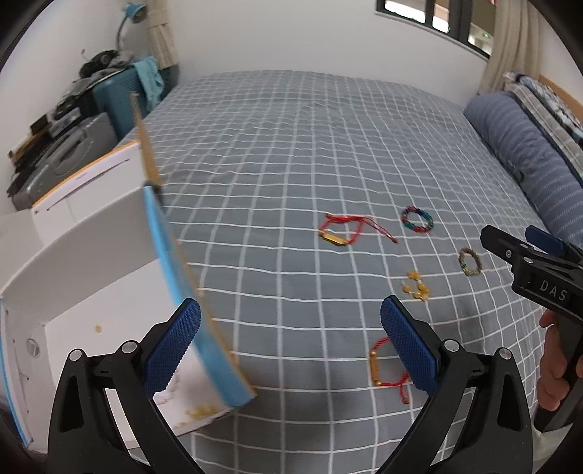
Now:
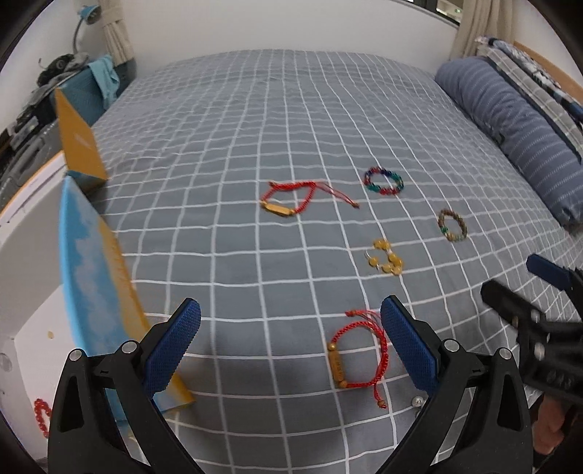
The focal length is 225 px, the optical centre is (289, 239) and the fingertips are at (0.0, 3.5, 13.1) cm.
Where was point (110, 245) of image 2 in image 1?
[181, 254]
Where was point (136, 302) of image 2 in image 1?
[204, 307]
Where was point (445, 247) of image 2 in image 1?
[463, 280]
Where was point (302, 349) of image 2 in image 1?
[350, 354]
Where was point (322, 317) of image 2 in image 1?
[367, 330]
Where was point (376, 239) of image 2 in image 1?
[410, 270]
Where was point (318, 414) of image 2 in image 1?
[358, 406]
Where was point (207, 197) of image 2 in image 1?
[270, 220]
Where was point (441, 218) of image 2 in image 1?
[461, 255]
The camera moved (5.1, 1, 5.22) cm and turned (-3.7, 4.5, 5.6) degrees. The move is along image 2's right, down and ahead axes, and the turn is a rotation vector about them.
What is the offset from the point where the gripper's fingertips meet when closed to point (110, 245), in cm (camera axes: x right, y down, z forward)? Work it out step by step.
Same point in image 1: (181, 254)
Lens distortion: too large to triangulate
Estimated depth: about 20.0 cm
Right of the camera: about -20.8 cm
Down from the camera: about 0.8 cm
Offset = (right, down, depth) - fingertips = (-20.8, 0.8, 20.0) - (0.0, 3.5, 13.1) = (-20.8, -2.7, 6.9) cm
If I closed now, would that point be between the fingertips? no
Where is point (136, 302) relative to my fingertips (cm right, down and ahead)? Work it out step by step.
Same point in image 1: (204, 307)
Lens distortion: too large to triangulate
Estimated depth: about 18.9 cm
Right of the camera: about -16.0 cm
Down from the camera: about 6.7 cm
Offset = (right, down, depth) - fingertips = (-16.0, 6.7, 18.9) - (0.0, 3.5, 13.1) = (-16.0, 3.2, 5.8) cm
If I closed now, would that point be between the fingertips? no
